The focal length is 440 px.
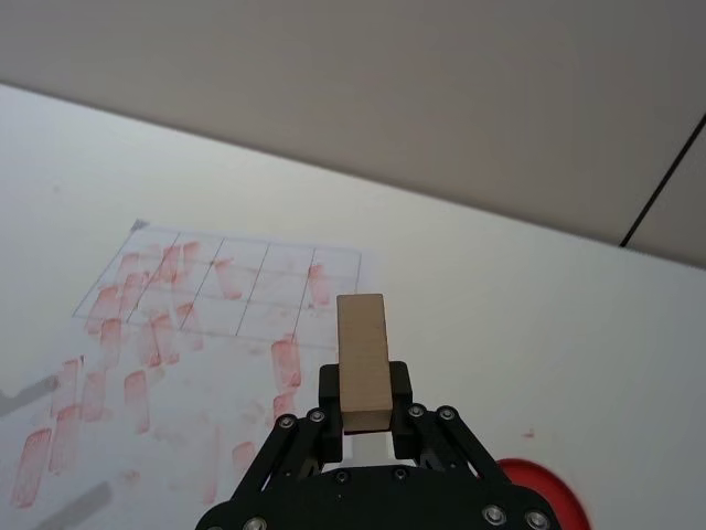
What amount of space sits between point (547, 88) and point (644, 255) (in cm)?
16.8

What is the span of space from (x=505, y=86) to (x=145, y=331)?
318 mm

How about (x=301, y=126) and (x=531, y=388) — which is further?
(x=301, y=126)

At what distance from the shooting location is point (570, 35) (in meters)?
0.29

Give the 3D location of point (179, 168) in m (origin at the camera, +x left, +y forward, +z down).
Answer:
(0.169, 0.422, -0.094)

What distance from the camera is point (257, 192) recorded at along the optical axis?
40.1 cm

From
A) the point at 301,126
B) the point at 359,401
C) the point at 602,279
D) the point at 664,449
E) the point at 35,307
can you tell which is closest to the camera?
the point at 359,401

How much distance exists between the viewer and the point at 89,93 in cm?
47.8

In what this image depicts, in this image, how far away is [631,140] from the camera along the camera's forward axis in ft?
1.05

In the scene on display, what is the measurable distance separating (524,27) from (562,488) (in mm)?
295

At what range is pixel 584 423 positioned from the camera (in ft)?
0.89

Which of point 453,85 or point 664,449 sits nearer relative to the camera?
point 664,449

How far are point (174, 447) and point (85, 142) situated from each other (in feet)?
1.12

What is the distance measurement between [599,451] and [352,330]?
0.643ft

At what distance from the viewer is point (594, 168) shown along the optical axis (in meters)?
0.34

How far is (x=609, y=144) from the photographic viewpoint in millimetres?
328

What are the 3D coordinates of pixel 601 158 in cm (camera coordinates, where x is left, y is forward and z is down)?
(-19.5, 33.7, -8.3)

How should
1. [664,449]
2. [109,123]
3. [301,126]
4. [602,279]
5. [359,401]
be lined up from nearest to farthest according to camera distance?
[359,401]
[664,449]
[602,279]
[301,126]
[109,123]

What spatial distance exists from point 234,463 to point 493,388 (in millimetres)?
167

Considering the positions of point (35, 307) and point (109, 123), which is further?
point (109, 123)

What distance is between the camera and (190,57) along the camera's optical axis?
0.41 meters

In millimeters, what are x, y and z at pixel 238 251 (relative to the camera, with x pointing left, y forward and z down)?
(92, 352, -11)

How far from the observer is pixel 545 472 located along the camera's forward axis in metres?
0.25
